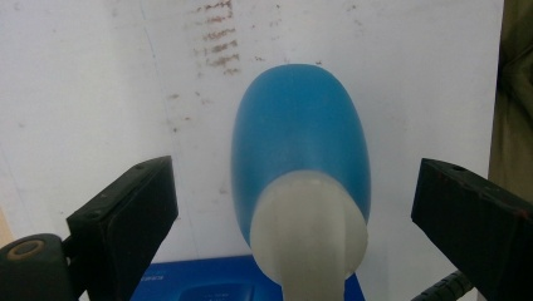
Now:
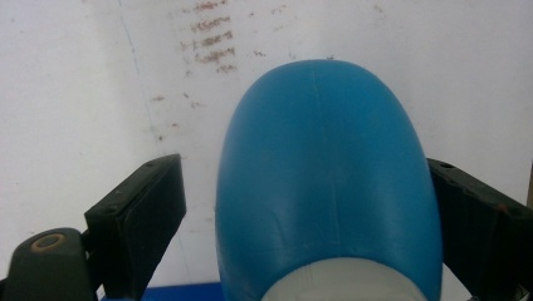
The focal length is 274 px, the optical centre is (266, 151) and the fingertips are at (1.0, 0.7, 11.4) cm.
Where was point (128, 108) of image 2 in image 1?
[148, 104]
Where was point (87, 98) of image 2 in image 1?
[114, 95]
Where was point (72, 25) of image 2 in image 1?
[104, 35]
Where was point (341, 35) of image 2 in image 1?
[327, 44]
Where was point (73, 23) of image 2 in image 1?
[105, 33]
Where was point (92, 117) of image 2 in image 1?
[117, 111]
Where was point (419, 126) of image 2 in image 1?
[394, 120]
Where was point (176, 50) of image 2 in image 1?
[190, 56]
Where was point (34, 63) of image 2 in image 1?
[71, 66]
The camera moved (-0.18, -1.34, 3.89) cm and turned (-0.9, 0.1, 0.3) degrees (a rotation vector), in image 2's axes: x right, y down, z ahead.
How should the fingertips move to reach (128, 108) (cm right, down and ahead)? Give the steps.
Match in image 1: (148, 104)
Lens distortion: small
Without the rotation = (148, 104) rotated by (0.9, -0.1, -0.3) degrees = (147, 100)
Parallax in x = 147 - 128 = 19 px
Pixels from centre = 147 - 266 = -119 px
Depth = (focal length · move right - pixels from centre · move ahead) / parallax = (274 · (-0.18) - (-119) · 3.89) / 19 = (-49.32 - (-462.91)) / 19 = 413.59 / 19 = 21.8 cm
Right of the camera = (x - centre x) · depth / focal length = (128 - 266) · 21.8 / 274 = -11.0 cm
Down from the camera = (y - centre y) · depth / focal length = (108 - 151) · 21.8 / 274 = -3.4 cm
From the fingertips = (right, down, depth) - fingertips = (-11.0, -3.4, 21.8) - (1.0, 0.7, 11.4) = (-12.0, -4.1, 10.4) cm
Is that point where the fingertips would close? no
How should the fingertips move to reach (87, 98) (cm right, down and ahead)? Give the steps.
Match in image 1: (114, 95)
Lens distortion: small
Without the rotation = (114, 95) rotated by (0.9, -0.1, -0.3) degrees = (113, 91)
Parallax in x = 113 - 87 = 26 px
Pixels from centre = 113 - 266 = -153 px
Depth = (focal length · move right - pixels from centre · move ahead) / parallax = (274 · (-0.18) - (-153) · 3.89) / 26 = (-49.32 - (-595.17)) / 26 = 545.85 / 26 = 21.0 cm
Right of the camera ≈ -13.9 cm
Down from the camera ≈ -4.1 cm
From the fingertips = (right, down, depth) - fingertips = (-13.9, -4.1, 21.0) - (1.0, 0.7, 11.4) = (-14.9, -4.8, 9.6) cm
Is that point where the fingertips would close? no
